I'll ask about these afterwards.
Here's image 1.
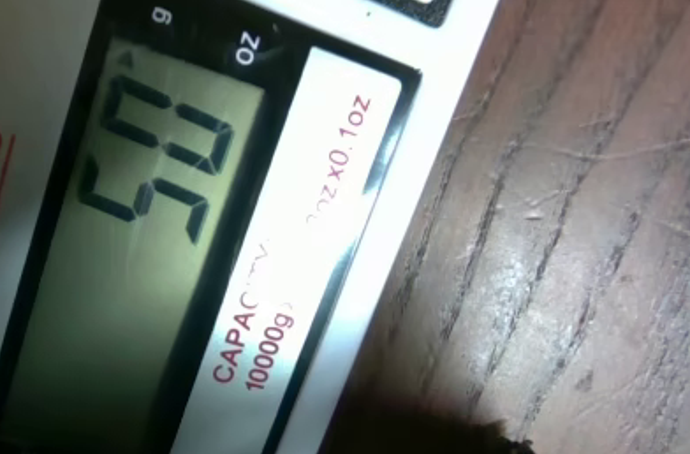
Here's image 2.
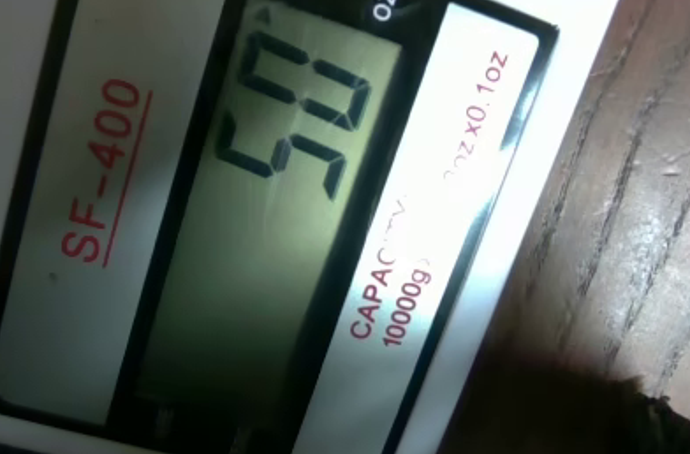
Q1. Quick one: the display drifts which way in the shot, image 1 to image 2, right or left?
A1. Right

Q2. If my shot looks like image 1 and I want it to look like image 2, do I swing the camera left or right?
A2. Left

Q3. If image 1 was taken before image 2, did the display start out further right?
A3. No

